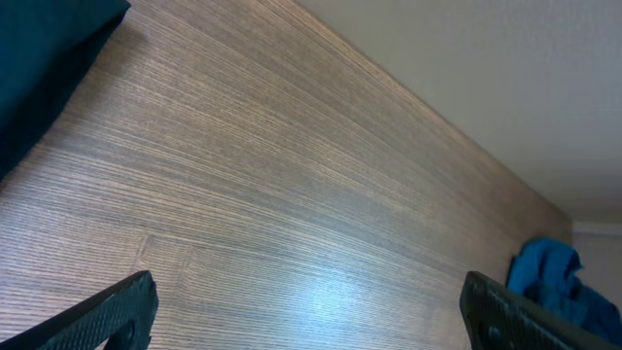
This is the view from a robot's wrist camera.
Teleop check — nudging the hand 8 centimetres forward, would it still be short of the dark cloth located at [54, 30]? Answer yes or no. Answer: yes
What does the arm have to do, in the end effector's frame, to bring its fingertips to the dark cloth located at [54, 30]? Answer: Go 5.8 inches to the left, 2.7 inches up and 5.0 inches forward.
